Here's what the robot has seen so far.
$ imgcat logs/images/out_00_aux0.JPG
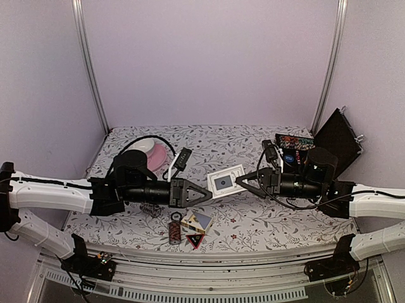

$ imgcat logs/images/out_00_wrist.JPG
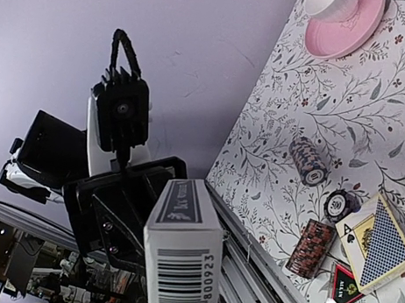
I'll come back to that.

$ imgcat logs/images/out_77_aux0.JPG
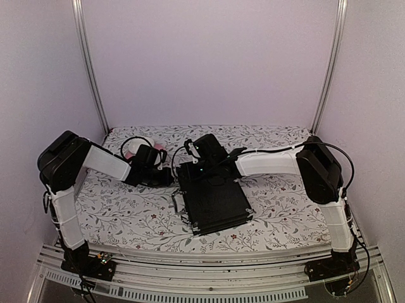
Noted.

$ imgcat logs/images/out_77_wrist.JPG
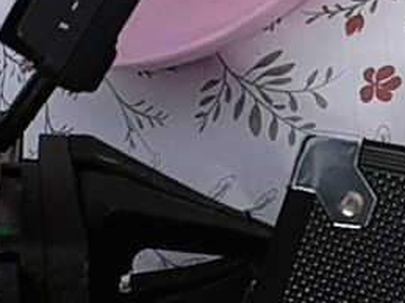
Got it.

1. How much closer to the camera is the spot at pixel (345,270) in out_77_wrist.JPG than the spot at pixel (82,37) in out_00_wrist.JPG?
53.6 cm
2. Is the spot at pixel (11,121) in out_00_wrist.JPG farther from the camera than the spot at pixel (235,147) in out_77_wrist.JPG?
yes
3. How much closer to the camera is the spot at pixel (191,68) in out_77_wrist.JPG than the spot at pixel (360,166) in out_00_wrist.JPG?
11.5 cm
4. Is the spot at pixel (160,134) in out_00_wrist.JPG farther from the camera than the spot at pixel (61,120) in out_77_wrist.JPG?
yes
